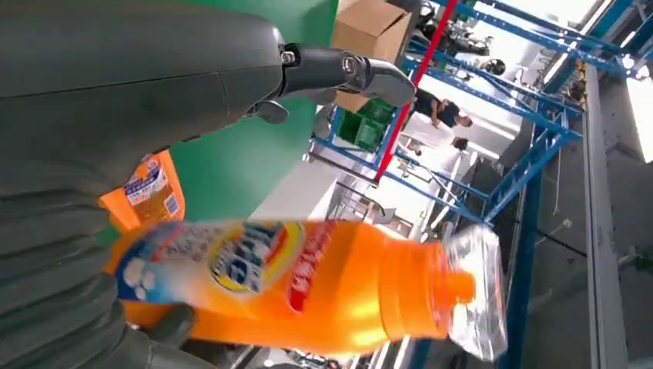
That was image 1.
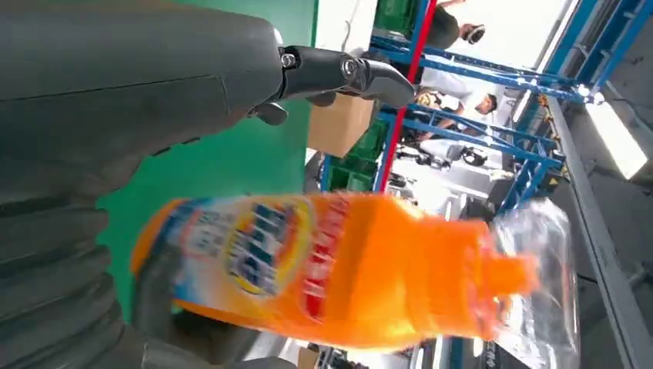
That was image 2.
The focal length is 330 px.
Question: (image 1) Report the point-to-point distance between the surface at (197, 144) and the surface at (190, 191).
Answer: around 8.6 cm

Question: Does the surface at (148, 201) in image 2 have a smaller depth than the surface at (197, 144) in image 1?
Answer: yes

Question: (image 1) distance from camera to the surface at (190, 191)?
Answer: around 52.6 cm

